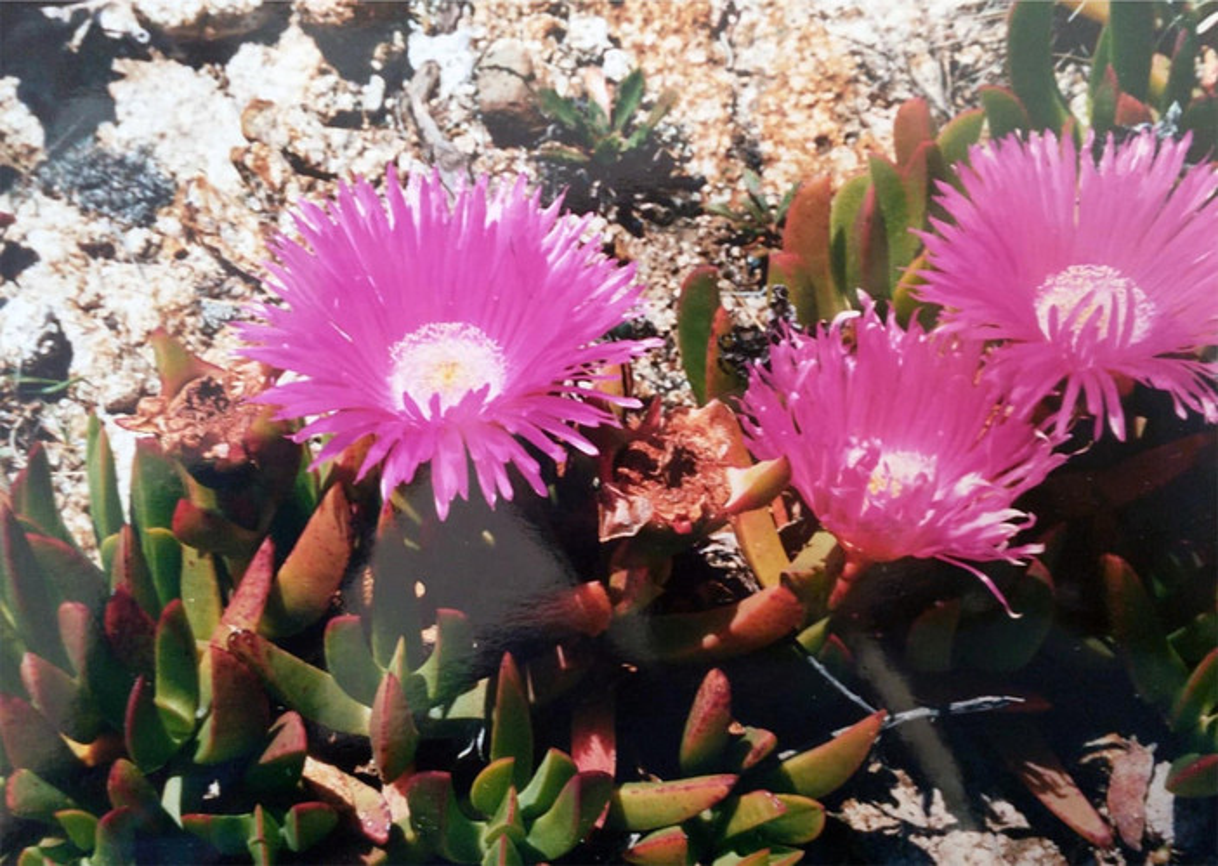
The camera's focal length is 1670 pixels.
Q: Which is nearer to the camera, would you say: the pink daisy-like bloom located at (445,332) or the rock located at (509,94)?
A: the pink daisy-like bloom
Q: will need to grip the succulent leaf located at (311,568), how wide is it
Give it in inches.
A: 0.4 inches
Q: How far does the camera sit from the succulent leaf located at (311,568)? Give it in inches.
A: 12.2 inches
